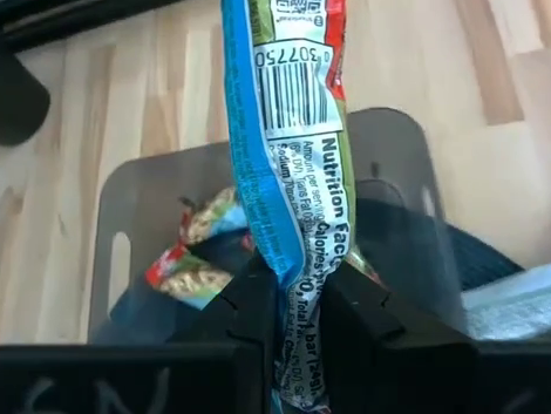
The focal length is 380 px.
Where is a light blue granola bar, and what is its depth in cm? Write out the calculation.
Location: (284, 146)
Edges: (242, 204), (356, 198)
Size in pixels = √((356 − 242)² + (204 − 198)²) = 114 px
Physical size ≈ 2.5 cm
Distance from the camera = focal length × physical size ÷ size in pixels = 380 × 2.5 ÷ 114 = 8.3 cm
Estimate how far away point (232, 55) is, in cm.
8.7
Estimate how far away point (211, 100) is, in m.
0.345
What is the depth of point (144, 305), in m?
0.278
